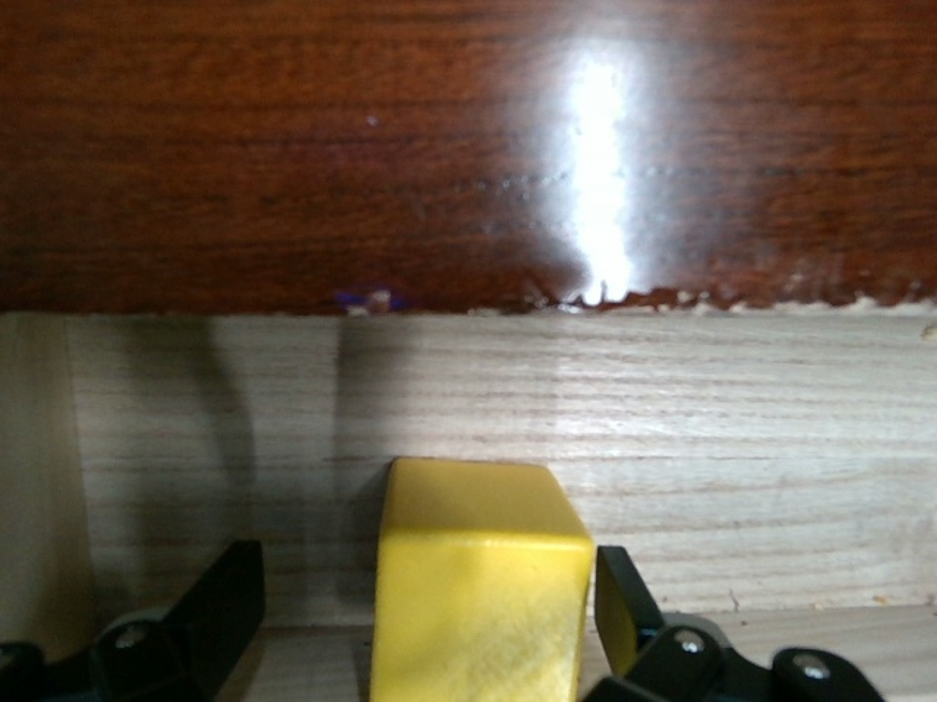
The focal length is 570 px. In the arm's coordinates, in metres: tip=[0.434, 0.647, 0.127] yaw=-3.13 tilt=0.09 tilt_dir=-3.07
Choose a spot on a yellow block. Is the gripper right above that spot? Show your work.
Yellow block: at (486, 555)
Spot straight below the gripper: (434, 559)
Error right in the image ~ 0.010 m
Error up in the image ~ 0.016 m
Image right, in the arm's axes = (cos(yaw), sin(yaw)) = (cos(-3.13), sin(-3.13)) = (-1.000, -0.012)
Image up, in the arm's axes = (-sin(yaw), cos(yaw)) = (0.012, -1.000)
Move = error right * image right + error up * image up = 0.010 * (-1.000, -0.012) + 0.016 * (0.012, -1.000) = (-0.010, -0.016) m
New position = tip + move = (0.434, 0.647) + (-0.010, -0.016) = (0.424, 0.631) m
Distance to move = sqrt((-0.010)**2 + (-0.016)**2) = 0.019 m
Lined up (within 0.02 m)? 0.019 < 0.02, so yes
